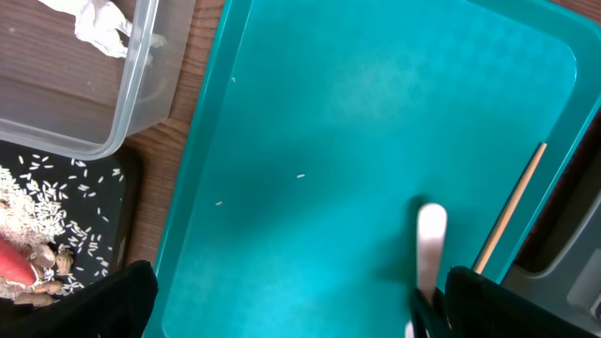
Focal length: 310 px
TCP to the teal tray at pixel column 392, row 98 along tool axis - 18.0 centimetres
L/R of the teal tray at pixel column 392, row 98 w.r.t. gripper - Right
